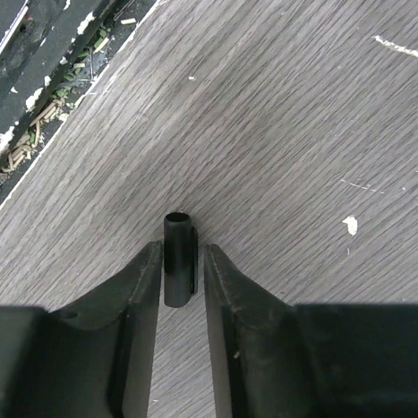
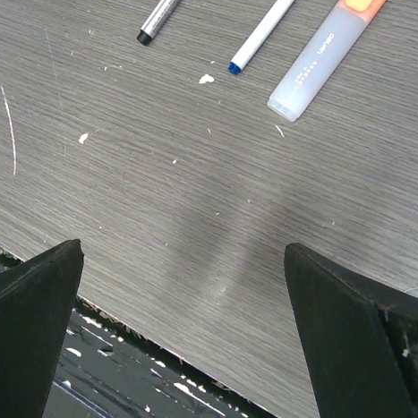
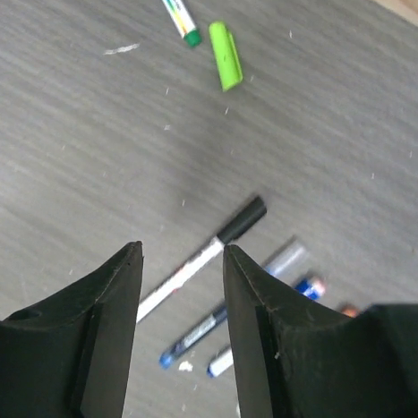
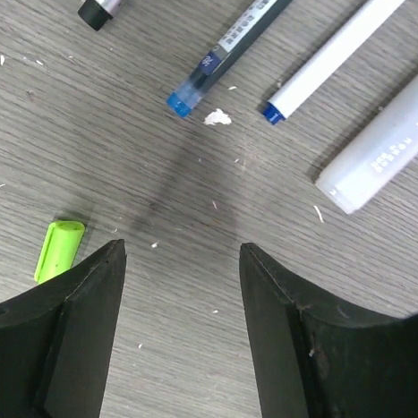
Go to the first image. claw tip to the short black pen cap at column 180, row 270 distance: 0.9 cm
